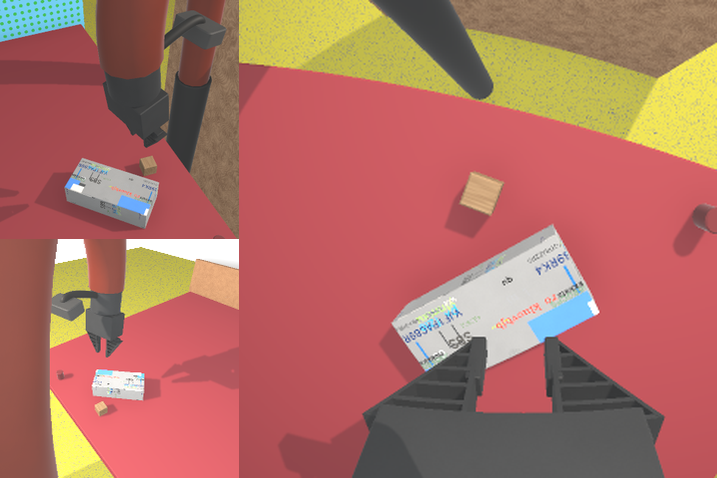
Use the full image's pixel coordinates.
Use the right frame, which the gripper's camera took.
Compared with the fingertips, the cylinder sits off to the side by 15.6 cm to the right.
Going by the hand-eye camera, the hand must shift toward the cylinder up.
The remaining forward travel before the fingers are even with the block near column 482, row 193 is 14.0 cm.
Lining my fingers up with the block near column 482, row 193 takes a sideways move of 2.8 cm to the left.
